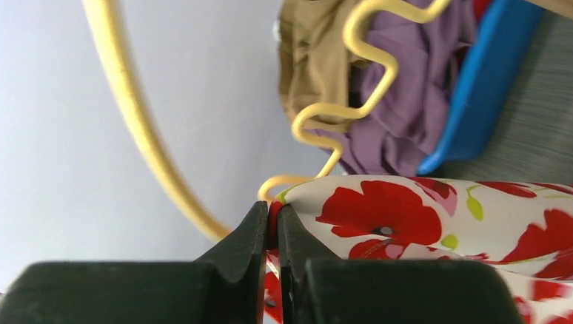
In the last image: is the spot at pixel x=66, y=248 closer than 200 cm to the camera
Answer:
Yes.
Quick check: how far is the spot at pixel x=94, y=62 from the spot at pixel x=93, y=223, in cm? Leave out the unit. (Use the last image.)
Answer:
32.0
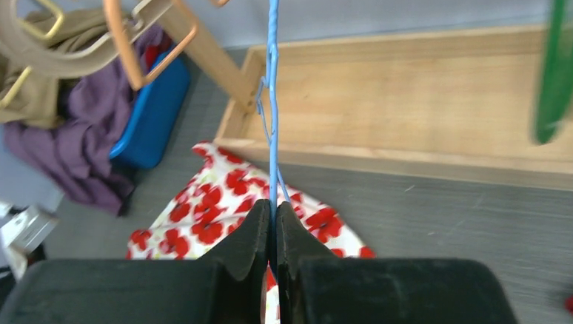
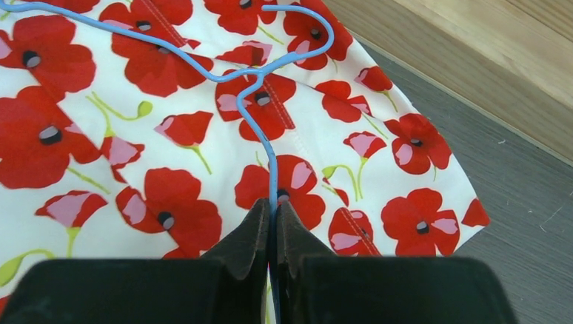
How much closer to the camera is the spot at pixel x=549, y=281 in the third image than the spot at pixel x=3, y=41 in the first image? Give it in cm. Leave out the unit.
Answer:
22.1
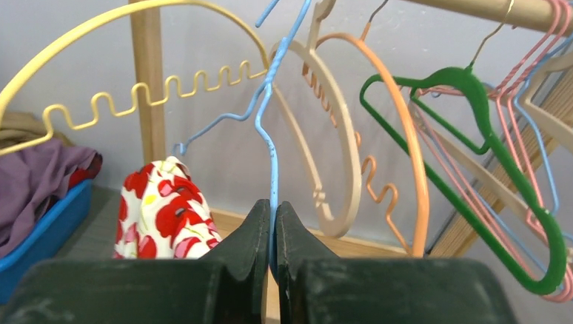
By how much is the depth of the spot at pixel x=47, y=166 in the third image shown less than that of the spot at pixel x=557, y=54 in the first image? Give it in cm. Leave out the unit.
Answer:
25.2
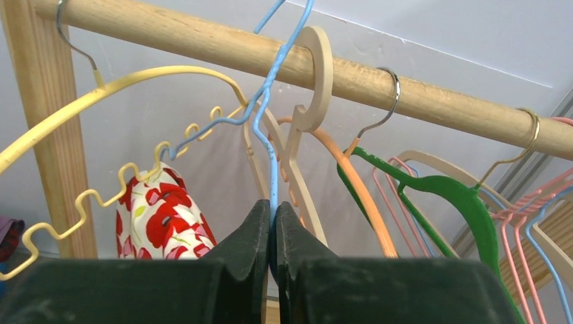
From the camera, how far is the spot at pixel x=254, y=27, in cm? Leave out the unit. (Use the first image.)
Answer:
63.9
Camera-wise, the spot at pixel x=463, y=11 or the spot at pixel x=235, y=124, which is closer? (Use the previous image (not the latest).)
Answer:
spot at pixel x=463, y=11
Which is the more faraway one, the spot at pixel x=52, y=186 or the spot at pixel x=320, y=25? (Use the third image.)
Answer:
spot at pixel x=320, y=25
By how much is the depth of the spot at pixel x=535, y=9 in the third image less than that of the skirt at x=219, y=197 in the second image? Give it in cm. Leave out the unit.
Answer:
15.3
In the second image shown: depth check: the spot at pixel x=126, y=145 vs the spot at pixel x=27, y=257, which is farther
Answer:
spot at pixel x=126, y=145
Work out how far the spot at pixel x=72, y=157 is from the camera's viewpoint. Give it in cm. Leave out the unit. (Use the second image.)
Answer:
57.0
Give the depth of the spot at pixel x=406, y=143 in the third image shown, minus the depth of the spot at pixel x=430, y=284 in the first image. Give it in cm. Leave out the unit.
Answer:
20.8
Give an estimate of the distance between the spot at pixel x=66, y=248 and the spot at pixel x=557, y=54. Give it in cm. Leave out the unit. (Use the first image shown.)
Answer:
88.2
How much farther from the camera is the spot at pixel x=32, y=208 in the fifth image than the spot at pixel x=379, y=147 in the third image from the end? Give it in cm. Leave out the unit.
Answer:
36.3
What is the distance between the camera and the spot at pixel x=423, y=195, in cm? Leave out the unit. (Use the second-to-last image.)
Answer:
26.8
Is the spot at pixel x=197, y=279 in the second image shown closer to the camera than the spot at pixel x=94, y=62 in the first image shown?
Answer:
Yes.
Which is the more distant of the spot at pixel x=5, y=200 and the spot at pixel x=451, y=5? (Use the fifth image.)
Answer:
spot at pixel x=5, y=200
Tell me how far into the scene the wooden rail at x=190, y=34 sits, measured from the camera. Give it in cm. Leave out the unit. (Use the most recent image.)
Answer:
21.4
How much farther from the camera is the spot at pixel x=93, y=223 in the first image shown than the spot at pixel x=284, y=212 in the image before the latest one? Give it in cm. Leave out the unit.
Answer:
52.1
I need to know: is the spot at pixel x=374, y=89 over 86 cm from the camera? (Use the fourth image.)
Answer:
No.
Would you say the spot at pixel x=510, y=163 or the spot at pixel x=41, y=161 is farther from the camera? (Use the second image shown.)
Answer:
spot at pixel x=41, y=161
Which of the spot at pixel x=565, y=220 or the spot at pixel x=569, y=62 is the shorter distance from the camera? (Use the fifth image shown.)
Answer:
spot at pixel x=565, y=220
